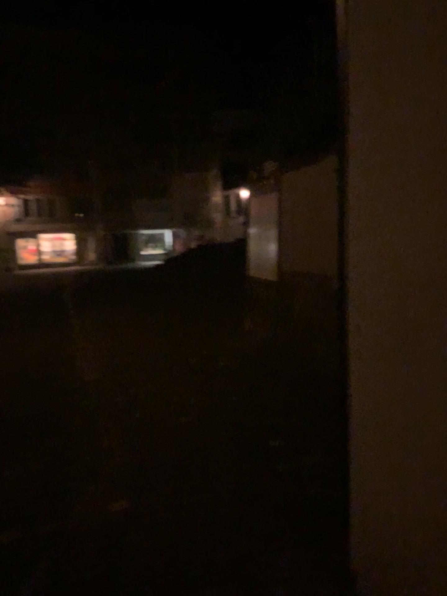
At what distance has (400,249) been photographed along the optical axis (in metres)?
1.38

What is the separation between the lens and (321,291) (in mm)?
4602

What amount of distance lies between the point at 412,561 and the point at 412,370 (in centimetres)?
56

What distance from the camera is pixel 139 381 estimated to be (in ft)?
16.0

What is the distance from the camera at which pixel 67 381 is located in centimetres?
493

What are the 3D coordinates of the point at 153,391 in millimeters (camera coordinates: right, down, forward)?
(-632, 915, 4609)

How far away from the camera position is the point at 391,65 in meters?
1.36

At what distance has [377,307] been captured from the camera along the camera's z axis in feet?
4.94

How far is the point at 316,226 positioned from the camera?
474 centimetres

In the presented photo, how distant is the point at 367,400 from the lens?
5.29 ft

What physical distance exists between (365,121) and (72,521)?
7.74 ft

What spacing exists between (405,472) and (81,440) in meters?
2.71

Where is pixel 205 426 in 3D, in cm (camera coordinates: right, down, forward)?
(-13, 101, 377)

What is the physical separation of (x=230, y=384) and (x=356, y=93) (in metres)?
3.56

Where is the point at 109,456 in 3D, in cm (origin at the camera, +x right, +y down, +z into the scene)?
(-75, 109, 333)

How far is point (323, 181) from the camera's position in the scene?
449cm
